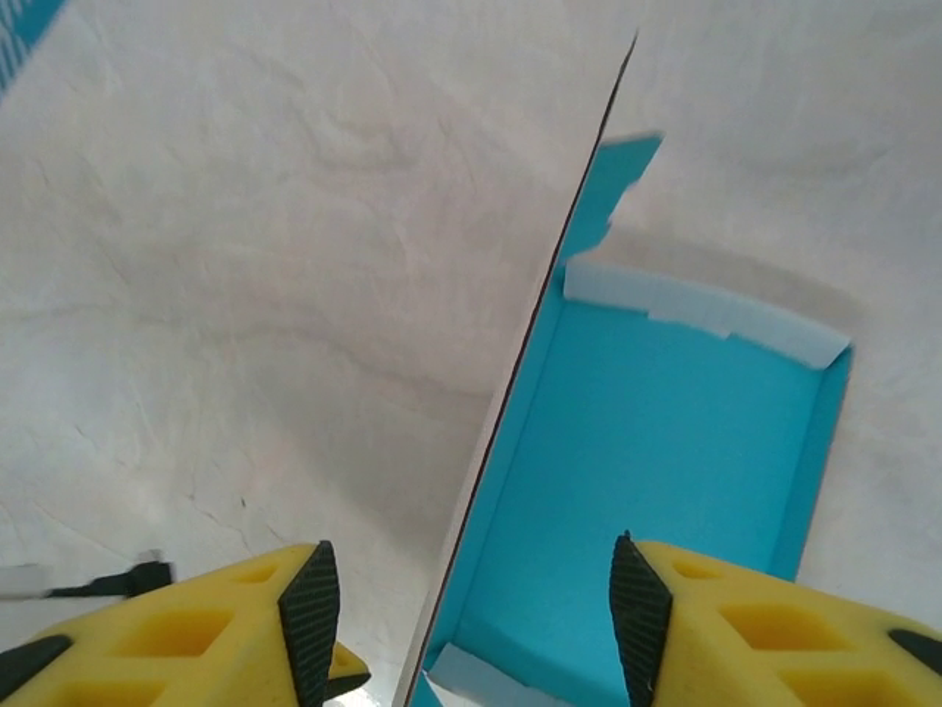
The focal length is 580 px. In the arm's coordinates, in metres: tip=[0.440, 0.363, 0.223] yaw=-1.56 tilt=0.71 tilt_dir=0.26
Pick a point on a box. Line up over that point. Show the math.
Box: at (677, 427)
Spot straight below the gripper: (556, 514)
Gap right in the image ≈ 0.059 m
Gap up in the image ≈ 0.040 m
Image right, in the arm's axes = (cos(yaw), sin(yaw)) = (cos(-1.56), sin(-1.56)) = (0.011, -1.000)
Image up, in the arm's axes = (-sin(yaw), cos(yaw)) = (1.000, 0.011)
Move = gap right · image right + gap up · image up = 0.059 · (0.011, -1.000) + 0.040 · (1.000, 0.011) = (0.041, -0.059) m
New position = tip + move = (0.440, 0.363) + (0.041, -0.059) = (0.481, 0.304) m
Length of the move = √(0.041² + (-0.059)²) = 0.072 m
Lined up to begin with (within 0.02 m)? 0.072 ≥ 0.02, so no
